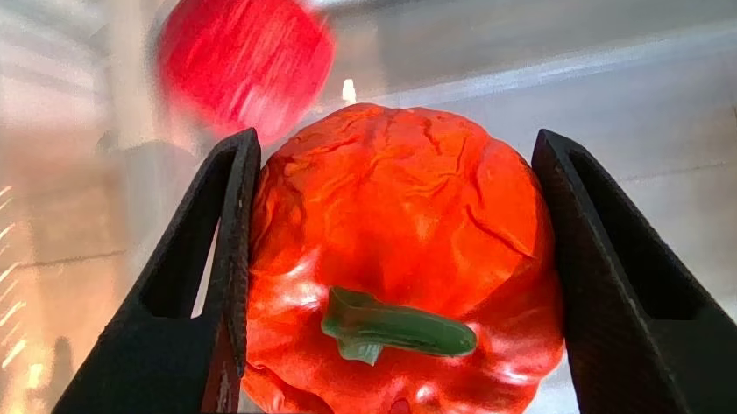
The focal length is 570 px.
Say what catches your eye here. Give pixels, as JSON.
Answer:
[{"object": "bright red pepper", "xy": [402, 234]}]

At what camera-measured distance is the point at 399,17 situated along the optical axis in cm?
35.8

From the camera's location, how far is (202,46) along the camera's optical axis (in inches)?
9.24

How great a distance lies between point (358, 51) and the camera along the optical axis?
14.44 inches

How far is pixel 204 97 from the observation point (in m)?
0.238

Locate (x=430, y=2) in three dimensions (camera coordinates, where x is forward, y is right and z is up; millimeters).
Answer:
(354, 39, 131)

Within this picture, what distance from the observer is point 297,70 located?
0.260m

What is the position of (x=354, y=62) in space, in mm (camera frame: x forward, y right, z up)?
(368, -10, 96)

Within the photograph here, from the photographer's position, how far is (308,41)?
0.258m

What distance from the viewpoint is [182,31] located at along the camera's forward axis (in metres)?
0.236

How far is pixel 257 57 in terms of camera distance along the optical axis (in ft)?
0.796
